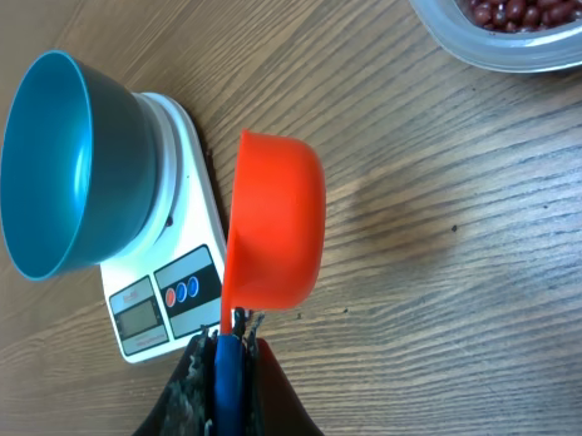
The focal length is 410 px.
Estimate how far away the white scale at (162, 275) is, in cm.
33.4
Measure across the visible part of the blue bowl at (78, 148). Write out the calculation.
Physical span ≈ 13.3 cm
Edge pixels: (72, 268), (83, 65)
Span in pixels = √((83 − 72)² + (268 − 65)²) = 203 px
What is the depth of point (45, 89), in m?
0.333
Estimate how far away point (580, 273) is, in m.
0.168
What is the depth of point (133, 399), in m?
0.377
